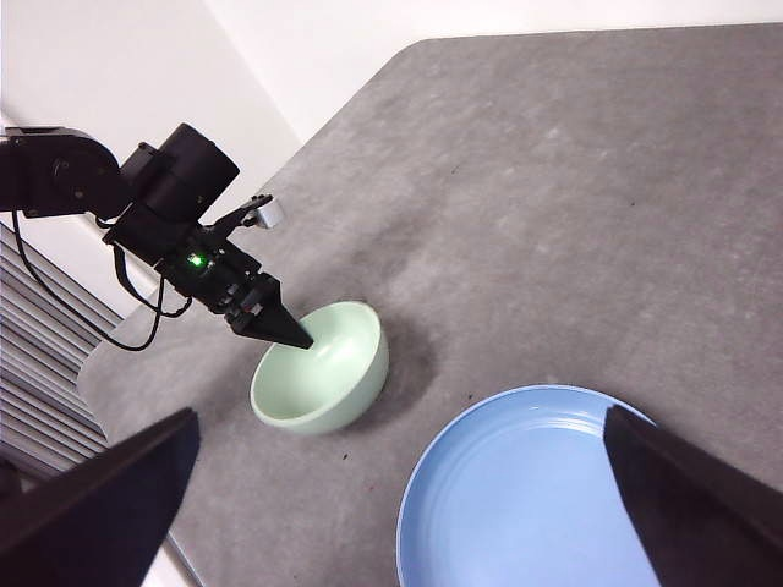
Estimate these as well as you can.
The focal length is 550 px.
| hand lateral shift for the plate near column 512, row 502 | right: 7.7 centimeters |
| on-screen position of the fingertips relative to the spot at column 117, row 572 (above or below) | above |
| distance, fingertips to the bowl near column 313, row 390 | 42.3 centimeters |
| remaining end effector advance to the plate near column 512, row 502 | 20.3 centimeters |
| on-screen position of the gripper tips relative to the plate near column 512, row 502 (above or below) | above |
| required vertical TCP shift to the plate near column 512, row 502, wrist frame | down: 20.5 centimeters |
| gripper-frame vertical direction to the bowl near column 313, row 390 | down |
